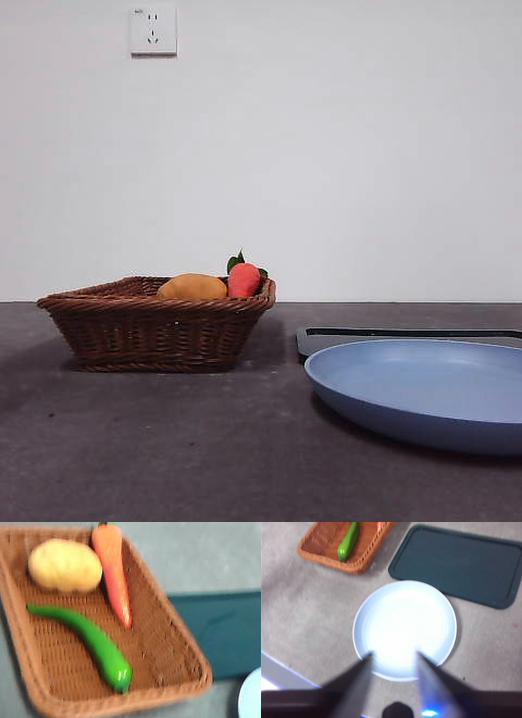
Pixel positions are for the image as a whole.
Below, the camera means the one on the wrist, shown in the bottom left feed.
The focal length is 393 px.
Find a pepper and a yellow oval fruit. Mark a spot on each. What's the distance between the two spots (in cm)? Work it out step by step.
Pepper: pixel (87, 641), depth ≈ 44.6 cm
Yellow oval fruit: pixel (64, 565), depth ≈ 47.8 cm
Difference across the image ≈ 9.9 cm
Depth difference = 47.8 − 44.6 = 3.2 cm
Distance = √(difference across the image² + depth difference²) = √(9.9² + 3.2²) = 10.4 cm
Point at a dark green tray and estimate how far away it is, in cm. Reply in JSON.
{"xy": [257, 628], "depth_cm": 60.1}
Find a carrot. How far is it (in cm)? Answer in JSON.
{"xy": [112, 571], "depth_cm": 50.9}
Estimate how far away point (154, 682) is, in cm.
46.4
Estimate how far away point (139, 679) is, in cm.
46.0
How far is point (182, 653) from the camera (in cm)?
44.5
